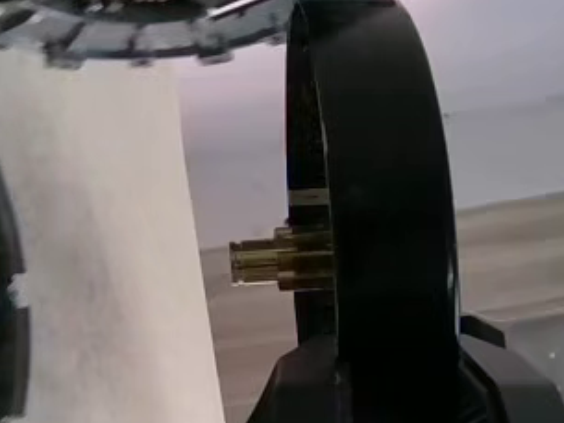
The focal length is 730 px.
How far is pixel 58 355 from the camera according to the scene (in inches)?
11.71

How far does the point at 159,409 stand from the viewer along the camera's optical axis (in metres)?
0.445

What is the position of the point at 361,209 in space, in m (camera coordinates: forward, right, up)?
(0.085, 0.009, 0.000)

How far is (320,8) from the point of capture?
0.107 metres

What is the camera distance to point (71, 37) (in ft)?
0.532

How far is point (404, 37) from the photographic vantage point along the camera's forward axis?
0.319ft

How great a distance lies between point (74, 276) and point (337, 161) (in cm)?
27.8

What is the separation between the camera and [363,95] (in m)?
0.091

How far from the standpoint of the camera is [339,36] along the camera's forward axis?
9.8cm

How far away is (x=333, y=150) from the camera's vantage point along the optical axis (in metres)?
0.087

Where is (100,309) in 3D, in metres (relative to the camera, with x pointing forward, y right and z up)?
(0.372, -0.091, -0.050)

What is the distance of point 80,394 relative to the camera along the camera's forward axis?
31.6 centimetres

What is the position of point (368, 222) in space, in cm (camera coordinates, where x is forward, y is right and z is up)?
(8.5, 1.0, -0.1)
